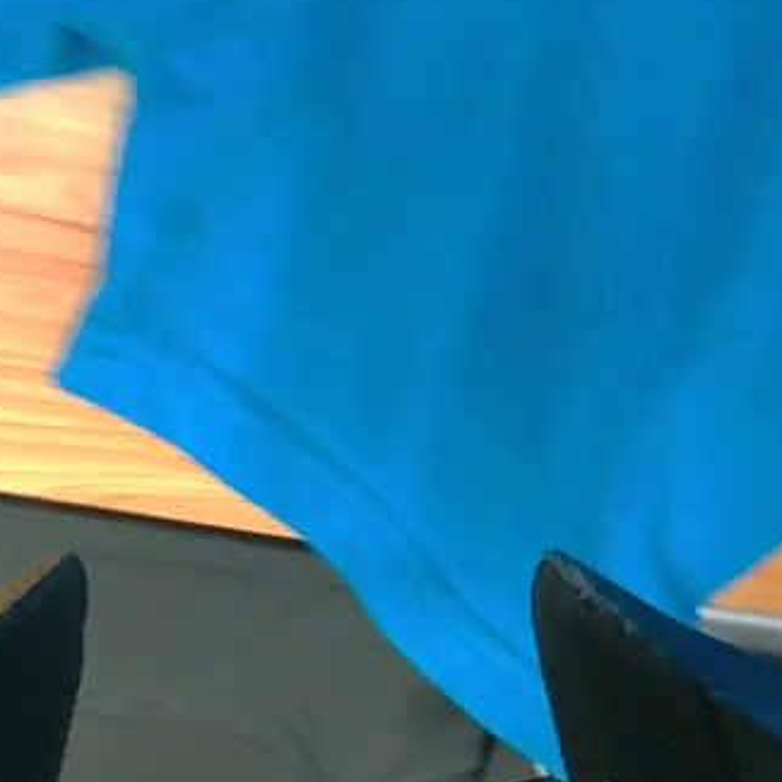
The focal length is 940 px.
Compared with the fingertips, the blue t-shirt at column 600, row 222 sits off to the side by 5 centimeters right.
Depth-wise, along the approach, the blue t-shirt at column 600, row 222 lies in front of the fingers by 7 centimeters.
